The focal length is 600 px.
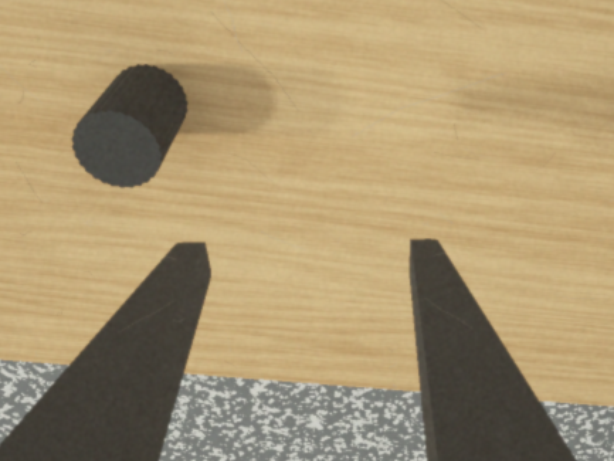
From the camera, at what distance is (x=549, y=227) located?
17.9 centimetres

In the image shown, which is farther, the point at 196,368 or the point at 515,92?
the point at 196,368

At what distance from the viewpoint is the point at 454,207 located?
0.177 m

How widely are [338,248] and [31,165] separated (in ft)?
0.298

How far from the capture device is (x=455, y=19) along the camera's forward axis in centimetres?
14.5

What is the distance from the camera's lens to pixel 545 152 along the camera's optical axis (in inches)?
6.47

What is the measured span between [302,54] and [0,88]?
0.079 metres

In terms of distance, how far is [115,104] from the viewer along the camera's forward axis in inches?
5.37

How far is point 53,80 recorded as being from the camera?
161 mm

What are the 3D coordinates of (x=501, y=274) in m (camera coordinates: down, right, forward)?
(0.014, 0.063, 0.191)

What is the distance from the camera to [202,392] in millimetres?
232

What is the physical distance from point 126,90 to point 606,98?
12.2 centimetres

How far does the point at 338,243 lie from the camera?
18.7 centimetres

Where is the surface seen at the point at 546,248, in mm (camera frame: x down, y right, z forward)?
(6, 76, 184)

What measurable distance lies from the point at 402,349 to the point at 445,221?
0.186 ft
